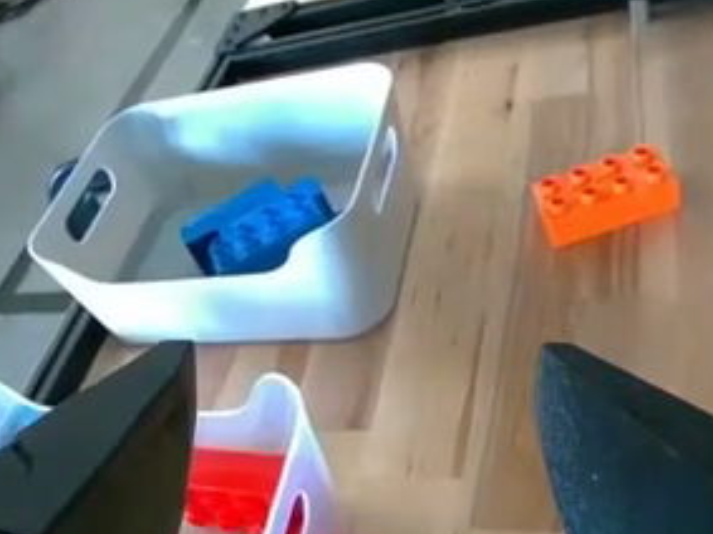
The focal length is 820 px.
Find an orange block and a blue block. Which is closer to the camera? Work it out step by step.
Orange block: at (616, 192), depth ≈ 39.4 cm
Blue block: at (253, 248), depth ≈ 43.7 cm
Compare the depths: 39.4 < 43.7
Closer: orange block
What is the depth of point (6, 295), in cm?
209.3
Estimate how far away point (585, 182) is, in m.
0.405
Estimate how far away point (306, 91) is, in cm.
46.5
